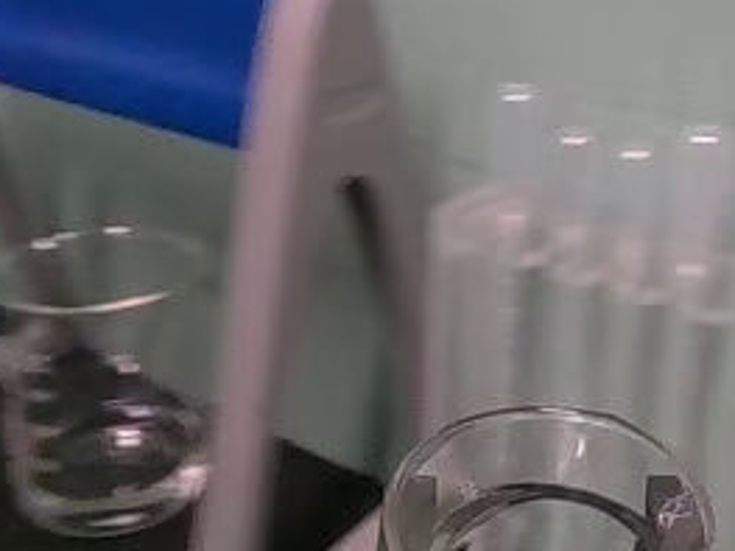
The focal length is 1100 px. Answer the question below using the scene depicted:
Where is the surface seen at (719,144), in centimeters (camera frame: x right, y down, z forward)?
(10.7, -4.0, 32.2)

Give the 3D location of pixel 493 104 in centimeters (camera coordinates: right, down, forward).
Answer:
(5.2, -7.0, 44.5)

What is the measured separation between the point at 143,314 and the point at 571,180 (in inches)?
8.03

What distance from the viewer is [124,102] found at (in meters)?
0.424

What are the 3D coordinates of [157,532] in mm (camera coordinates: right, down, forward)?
(-94, 116, 527)

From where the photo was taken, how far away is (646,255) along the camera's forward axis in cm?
35.7

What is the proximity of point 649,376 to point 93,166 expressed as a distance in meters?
0.355

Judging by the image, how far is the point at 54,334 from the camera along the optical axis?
479 mm

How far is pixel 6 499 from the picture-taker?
552 millimetres

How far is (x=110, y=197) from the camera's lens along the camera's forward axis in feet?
2.121

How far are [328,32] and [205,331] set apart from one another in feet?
0.901

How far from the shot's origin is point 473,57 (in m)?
0.443

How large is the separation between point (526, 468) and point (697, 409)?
0.924 ft

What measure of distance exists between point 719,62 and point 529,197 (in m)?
0.083

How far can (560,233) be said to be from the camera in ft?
1.234

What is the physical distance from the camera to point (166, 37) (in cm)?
40.8

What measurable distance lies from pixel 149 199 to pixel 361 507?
20.9 cm

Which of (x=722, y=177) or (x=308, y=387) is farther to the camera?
(x=308, y=387)

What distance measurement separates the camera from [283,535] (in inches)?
20.85
